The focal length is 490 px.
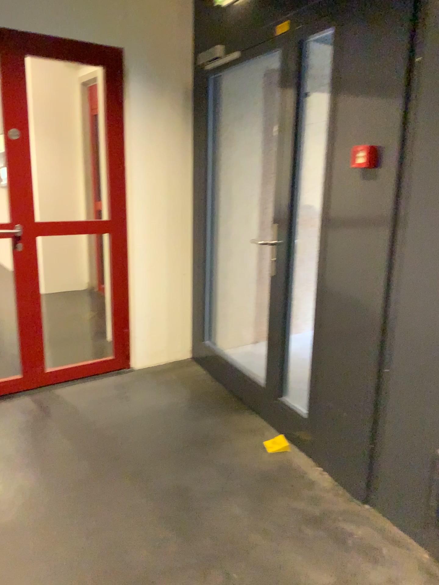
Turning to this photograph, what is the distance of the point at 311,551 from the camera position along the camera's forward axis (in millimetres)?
1887

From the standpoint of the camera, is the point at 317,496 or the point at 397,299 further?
the point at 317,496

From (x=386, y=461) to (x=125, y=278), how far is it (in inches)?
83.2

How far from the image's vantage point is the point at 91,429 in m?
2.70

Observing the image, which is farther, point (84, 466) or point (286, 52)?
point (286, 52)

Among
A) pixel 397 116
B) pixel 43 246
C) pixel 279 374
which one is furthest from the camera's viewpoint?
pixel 43 246

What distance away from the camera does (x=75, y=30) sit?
2.88m

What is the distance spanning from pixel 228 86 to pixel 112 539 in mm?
2947

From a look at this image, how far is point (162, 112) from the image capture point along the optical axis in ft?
10.7

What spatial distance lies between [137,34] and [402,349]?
8.16ft

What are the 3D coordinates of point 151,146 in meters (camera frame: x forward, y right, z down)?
(3.25, -0.46, -0.96)

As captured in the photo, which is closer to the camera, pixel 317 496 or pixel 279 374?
pixel 317 496

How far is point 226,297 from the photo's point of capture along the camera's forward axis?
3.81 metres

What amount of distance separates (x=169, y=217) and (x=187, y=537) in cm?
214

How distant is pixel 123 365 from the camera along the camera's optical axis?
11.7 feet

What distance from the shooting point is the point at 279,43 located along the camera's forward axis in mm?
2561

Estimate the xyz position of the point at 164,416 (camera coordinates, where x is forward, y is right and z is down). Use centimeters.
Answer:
(290, -33, 75)

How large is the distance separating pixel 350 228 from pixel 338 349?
56 centimetres

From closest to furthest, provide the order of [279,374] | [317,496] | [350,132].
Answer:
[350,132]
[317,496]
[279,374]

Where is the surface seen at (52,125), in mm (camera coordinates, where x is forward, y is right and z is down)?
(3043, -1049, -1032)

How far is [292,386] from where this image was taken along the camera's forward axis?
268cm

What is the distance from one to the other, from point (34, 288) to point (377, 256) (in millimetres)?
2079

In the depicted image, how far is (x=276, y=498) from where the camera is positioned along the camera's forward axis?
7.16 feet
